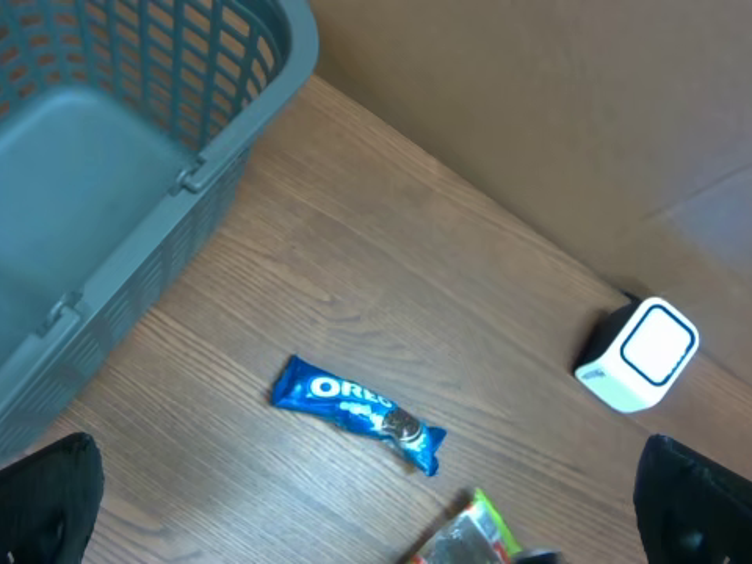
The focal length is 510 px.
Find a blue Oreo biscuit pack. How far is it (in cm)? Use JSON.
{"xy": [314, 392], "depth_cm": 51.6}
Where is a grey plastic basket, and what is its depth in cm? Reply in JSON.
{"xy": [66, 116], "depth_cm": 54.8}
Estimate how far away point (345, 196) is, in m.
0.635
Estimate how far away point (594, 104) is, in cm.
53.0
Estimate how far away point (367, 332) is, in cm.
58.8
